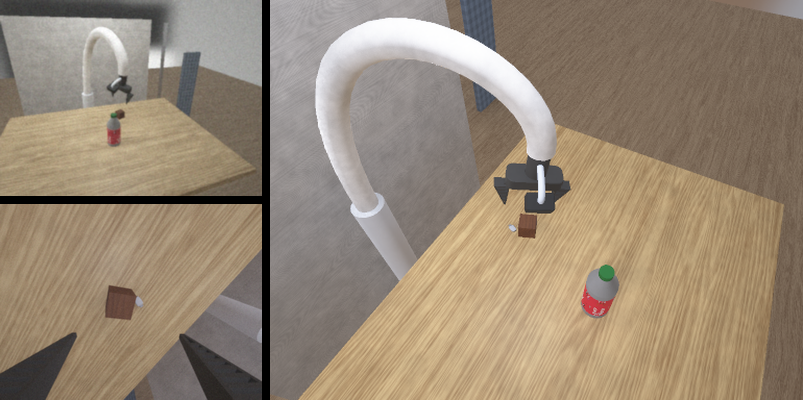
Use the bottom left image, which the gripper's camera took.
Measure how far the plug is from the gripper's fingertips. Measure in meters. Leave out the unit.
0.121
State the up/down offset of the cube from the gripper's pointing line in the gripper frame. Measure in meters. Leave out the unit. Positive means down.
-0.003
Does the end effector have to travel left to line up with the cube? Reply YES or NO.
YES
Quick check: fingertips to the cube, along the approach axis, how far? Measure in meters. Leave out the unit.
0.076
